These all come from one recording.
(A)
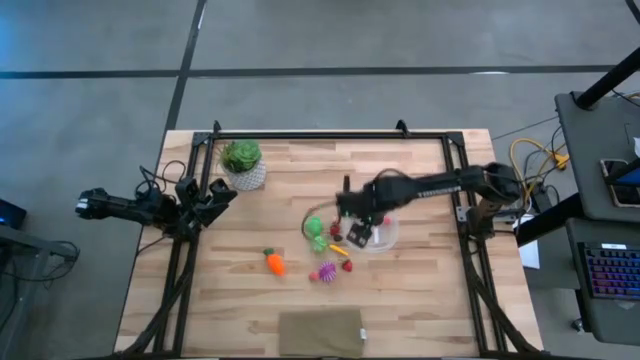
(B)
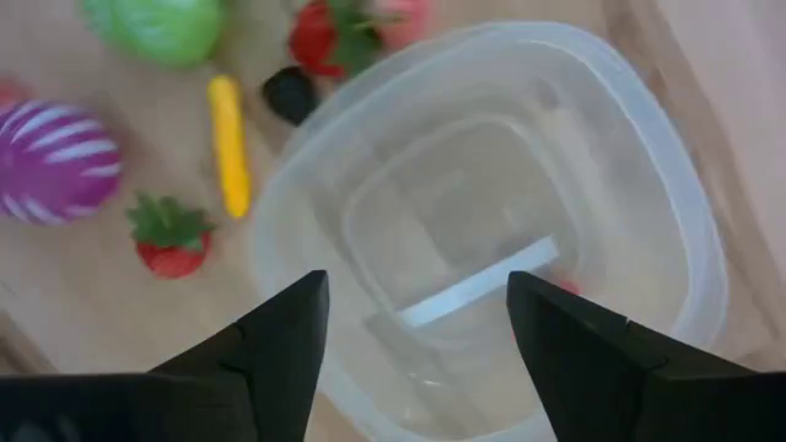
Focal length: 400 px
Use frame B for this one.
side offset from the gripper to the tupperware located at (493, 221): Right: 4.2 centimetres
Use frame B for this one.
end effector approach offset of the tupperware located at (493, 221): 9.8 centimetres
